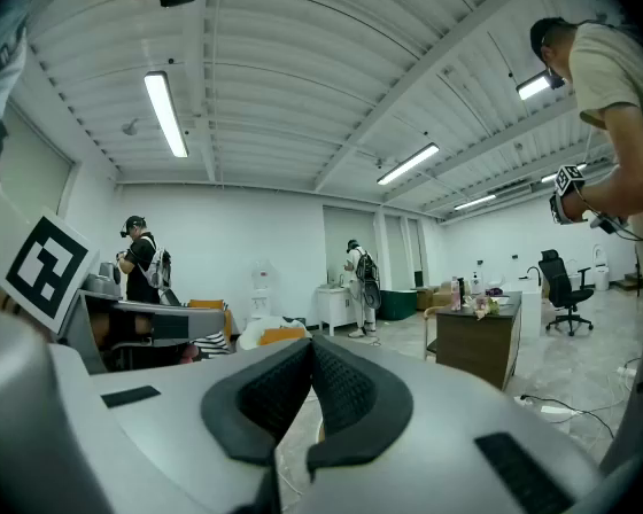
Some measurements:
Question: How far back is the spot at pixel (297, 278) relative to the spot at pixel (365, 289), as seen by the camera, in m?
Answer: 0.46

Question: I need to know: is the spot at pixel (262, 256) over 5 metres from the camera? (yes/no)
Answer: No.

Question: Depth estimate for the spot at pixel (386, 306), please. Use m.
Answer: 3.44

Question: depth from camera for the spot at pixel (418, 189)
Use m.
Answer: 3.71

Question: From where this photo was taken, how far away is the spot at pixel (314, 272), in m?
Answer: 3.27

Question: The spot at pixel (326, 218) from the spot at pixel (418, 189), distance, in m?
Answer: 2.35

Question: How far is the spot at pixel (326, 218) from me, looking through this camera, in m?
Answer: 3.68

